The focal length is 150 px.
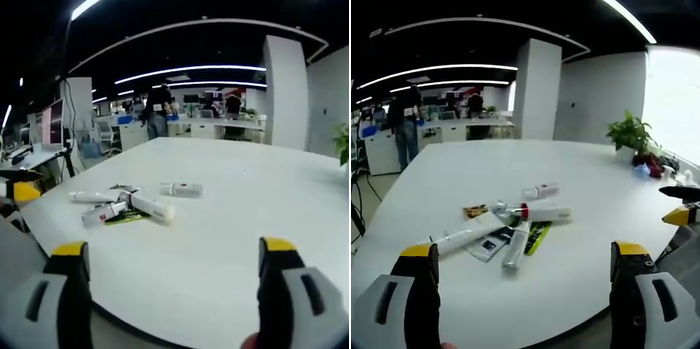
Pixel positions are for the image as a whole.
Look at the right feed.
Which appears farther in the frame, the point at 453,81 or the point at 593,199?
the point at 453,81

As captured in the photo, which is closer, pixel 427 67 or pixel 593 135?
pixel 593 135

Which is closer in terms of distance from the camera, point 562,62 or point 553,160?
point 553,160

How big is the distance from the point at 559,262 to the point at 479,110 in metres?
4.129

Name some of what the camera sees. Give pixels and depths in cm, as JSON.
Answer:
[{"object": "white bench", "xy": [578, 174], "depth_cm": 65.4}, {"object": "skincare tubes", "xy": [518, 244], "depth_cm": 25.1}]

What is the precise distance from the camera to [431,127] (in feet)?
6.714

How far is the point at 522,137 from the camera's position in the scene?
286.8 centimetres

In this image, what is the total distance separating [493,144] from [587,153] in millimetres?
656

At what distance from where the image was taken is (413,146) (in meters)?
1.802

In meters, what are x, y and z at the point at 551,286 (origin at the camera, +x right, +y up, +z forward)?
(0.044, -0.182, 0.202)

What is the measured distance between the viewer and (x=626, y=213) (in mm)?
400

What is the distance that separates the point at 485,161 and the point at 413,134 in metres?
1.863

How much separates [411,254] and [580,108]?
133.88 inches

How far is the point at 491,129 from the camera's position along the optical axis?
3.323m

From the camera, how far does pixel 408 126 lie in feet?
5.415

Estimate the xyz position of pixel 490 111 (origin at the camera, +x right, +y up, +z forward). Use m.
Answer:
(-1.166, 2.190, 4.878)

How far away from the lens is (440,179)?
500 mm

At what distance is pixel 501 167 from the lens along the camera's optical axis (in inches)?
25.25
